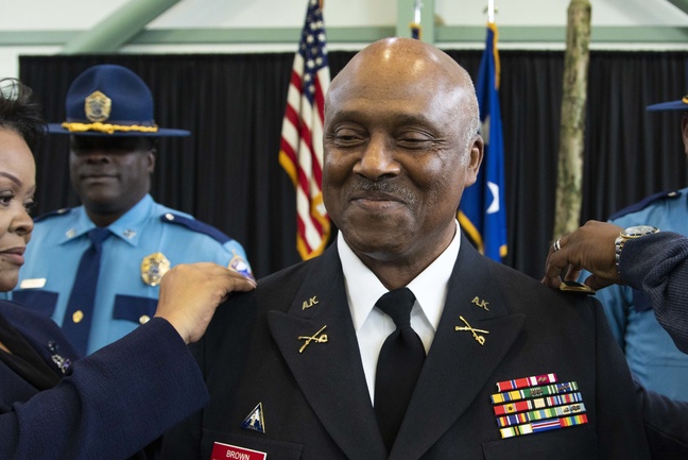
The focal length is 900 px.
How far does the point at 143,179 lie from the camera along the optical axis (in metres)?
3.49

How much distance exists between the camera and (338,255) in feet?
5.84

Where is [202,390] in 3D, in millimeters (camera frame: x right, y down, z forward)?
(-241, 274, 1556)

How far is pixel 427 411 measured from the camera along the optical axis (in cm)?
153

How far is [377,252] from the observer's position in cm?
165

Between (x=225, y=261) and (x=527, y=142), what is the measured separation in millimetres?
2898

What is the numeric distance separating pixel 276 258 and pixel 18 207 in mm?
4235

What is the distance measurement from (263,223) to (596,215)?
2141mm

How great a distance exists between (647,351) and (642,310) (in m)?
0.12

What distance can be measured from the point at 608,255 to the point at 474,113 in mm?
372

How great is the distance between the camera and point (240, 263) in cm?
336

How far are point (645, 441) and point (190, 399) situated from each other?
836mm

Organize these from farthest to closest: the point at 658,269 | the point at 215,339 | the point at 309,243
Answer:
the point at 309,243 > the point at 215,339 > the point at 658,269

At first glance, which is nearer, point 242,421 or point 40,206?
point 242,421

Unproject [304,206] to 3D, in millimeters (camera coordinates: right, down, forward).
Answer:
(-211, -124, 4867)

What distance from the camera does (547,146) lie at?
568 centimetres

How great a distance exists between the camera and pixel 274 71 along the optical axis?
19.9 feet

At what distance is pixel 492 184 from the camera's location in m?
4.66

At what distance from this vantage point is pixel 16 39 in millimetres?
6679

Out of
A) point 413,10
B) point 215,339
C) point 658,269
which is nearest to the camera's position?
point 658,269

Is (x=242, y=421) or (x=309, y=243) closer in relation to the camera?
(x=242, y=421)

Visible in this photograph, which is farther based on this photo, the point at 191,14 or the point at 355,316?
the point at 191,14

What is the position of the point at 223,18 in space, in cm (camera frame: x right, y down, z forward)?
(-84, -148, 647)
